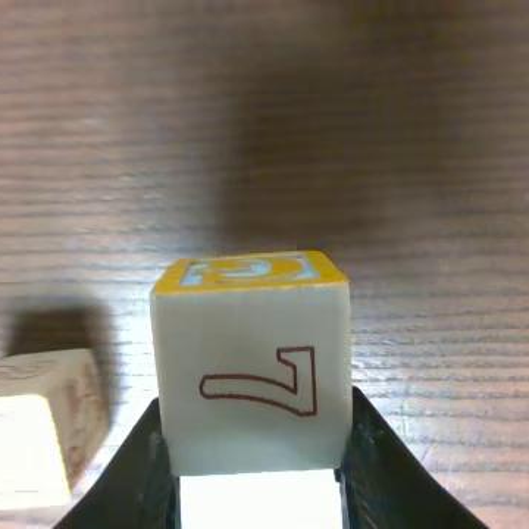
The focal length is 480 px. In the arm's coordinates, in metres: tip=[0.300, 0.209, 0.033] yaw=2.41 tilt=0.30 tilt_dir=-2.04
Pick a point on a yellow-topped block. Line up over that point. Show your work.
Yellow-topped block: pixel (250, 353)
Going straight down, the gripper lands at: (244, 437)
Error right in the picture ≈ 0.002 m
Error up in the picture ≈ 0.022 m
Picture right, in the arm's axes = (cos(yaw), sin(yaw)) = (cos(2.41), sin(2.41)) = (-0.744, 0.668)
Picture up, in the arm's axes = (-sin(yaw), cos(yaw)) = (-0.668, -0.744)
Move = error right × picture right + error up × picture up = 0.002 × (-0.744, 0.668) + 0.022 × (-0.668, -0.744) = (-0.016, -0.015) m
New position = tip + move = (0.300, 0.209) + (-0.016, -0.015) = (0.284, 0.194) m
Distance to move = √((-0.016)² + (-0.015)²) = 0.022 m
Already lined up (within 0.02 m)? 0.022 ≥ 0.02, so no
